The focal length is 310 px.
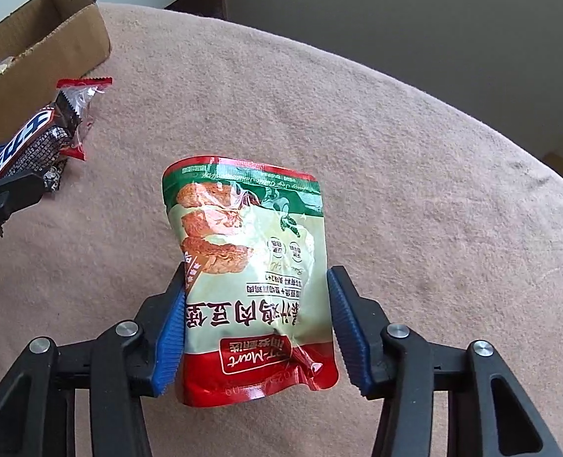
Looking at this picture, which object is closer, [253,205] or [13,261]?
[253,205]

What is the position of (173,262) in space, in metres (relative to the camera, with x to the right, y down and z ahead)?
(-0.061, 0.020, 0.165)

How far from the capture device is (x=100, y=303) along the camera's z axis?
0.494ft

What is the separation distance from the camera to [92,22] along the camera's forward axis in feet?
0.60

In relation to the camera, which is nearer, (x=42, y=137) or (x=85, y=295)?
(x=42, y=137)

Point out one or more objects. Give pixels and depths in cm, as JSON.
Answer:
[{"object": "pink cloth", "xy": [406, 178], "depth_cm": 19.5}]

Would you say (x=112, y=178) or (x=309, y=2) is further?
(x=309, y=2)

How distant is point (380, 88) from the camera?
22.5 centimetres

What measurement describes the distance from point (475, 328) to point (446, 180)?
0.346 ft

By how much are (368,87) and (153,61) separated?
0.625 ft

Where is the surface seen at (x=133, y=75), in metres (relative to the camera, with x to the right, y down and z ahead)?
(-0.127, -0.130, 0.217)

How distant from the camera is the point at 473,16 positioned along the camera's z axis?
1.367 ft

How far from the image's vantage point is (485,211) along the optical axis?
0.621 ft

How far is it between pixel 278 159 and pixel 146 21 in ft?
0.78

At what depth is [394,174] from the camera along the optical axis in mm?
196

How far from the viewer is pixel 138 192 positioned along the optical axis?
0.589 feet

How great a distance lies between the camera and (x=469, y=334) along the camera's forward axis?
158 millimetres

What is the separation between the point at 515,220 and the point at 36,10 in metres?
0.56
